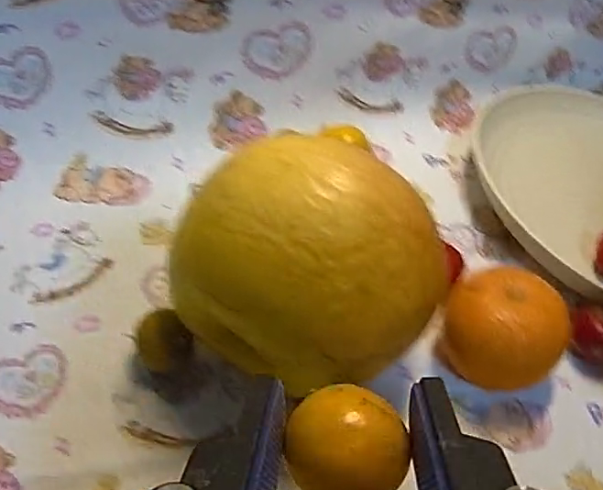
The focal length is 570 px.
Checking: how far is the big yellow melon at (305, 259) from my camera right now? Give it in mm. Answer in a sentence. It's roughly 148 mm from the lens.
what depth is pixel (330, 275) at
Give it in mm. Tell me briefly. 148 mm.
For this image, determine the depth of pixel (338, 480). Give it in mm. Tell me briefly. Somewhere near 106 mm.
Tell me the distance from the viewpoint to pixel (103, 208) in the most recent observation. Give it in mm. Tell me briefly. About 262 mm.
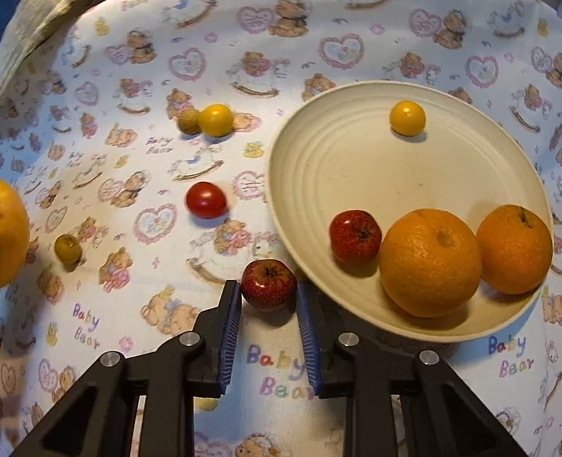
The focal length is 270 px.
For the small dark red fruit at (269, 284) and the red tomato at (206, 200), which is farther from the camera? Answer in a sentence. I think the red tomato.
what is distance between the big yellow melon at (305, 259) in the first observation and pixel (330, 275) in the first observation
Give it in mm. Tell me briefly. About 8 mm apart.
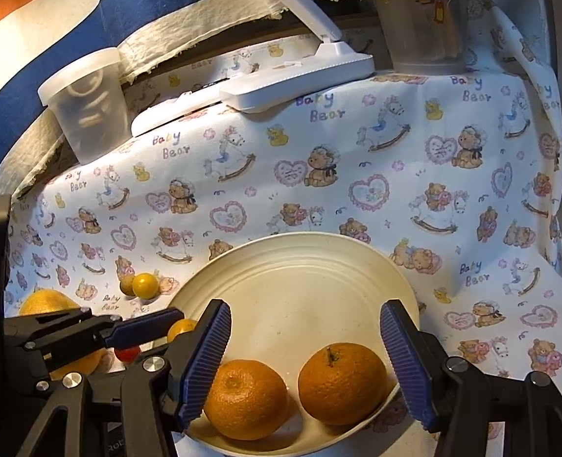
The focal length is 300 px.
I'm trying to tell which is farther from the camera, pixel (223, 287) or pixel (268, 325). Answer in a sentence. My answer is pixel (223, 287).
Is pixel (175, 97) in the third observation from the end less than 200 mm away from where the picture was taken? No
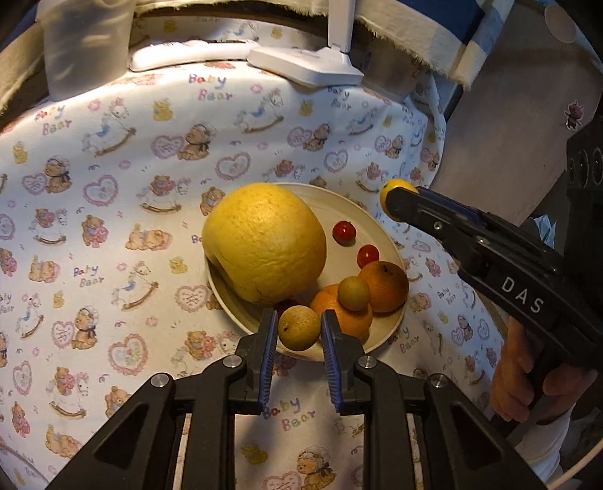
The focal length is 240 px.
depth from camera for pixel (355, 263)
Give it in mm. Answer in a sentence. The camera is 250 mm from pixel (355, 263).
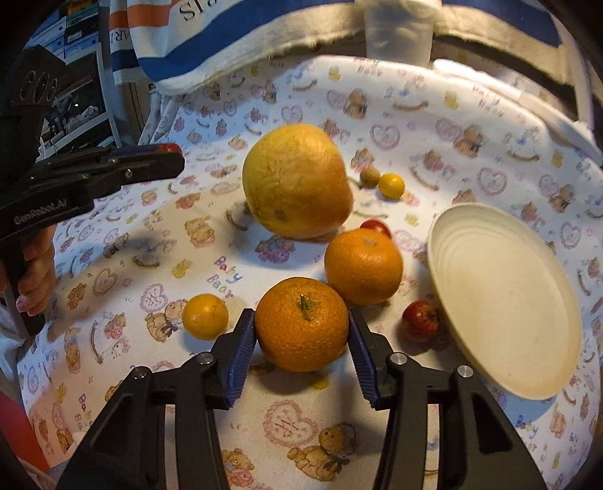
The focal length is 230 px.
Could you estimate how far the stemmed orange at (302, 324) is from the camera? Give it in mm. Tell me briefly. Depth: 98 mm.
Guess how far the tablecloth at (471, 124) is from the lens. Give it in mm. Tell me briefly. About 154 mm.
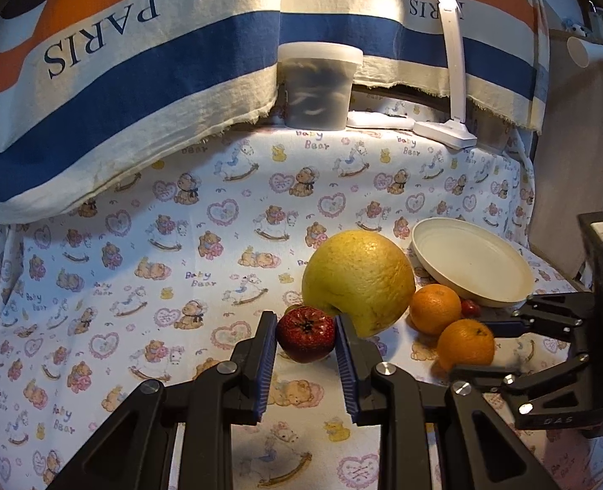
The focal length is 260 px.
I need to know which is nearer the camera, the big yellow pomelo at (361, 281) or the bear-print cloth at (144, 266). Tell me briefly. The big yellow pomelo, it seems.
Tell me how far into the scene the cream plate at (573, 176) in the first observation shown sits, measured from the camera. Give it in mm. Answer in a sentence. It's roughly 306 mm from the lens.
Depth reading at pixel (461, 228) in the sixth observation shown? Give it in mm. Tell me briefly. Somewhere near 361 mm.
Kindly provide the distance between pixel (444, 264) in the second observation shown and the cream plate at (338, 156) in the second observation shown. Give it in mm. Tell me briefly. Close to 109 mm.
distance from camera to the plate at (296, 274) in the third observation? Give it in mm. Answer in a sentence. That's 255 mm.
